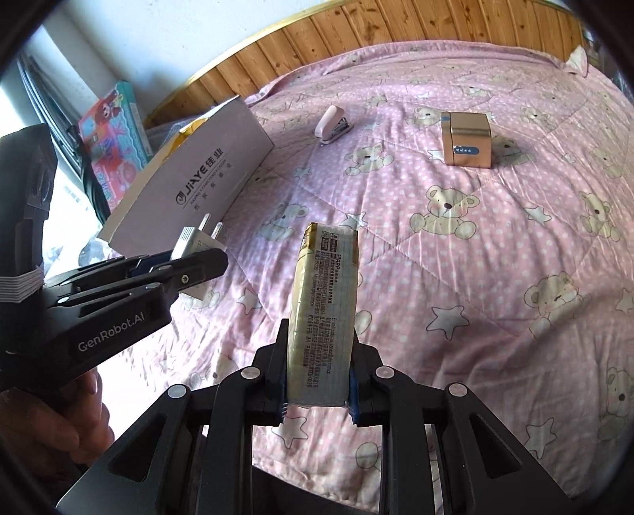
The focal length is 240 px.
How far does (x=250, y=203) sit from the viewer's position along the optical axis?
335 mm

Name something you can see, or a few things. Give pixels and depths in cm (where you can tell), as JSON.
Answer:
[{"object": "gold tissue pack", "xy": [323, 313], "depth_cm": 8.9}, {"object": "colourful book", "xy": [113, 123]}]

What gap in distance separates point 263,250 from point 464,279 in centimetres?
20.1

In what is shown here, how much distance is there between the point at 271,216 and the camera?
0.293 meters

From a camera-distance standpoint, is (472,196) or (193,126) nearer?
(472,196)

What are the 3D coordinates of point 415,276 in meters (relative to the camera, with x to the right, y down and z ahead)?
(0.078, 0.010, 0.174)

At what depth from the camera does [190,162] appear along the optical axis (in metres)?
0.283

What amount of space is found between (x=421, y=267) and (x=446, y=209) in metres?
0.065

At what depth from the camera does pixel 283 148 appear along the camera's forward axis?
0.390 m

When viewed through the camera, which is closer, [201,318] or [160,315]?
[160,315]

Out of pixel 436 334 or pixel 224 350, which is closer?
pixel 436 334

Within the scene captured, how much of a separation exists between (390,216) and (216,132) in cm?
27.8

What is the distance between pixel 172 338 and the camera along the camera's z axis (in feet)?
0.828

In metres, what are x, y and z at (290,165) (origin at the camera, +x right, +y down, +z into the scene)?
(-0.034, -0.144, 0.342)

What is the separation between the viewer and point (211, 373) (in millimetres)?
199

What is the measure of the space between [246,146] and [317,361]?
1.224ft

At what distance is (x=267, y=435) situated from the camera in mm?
149

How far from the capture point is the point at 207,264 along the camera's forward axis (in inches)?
5.62
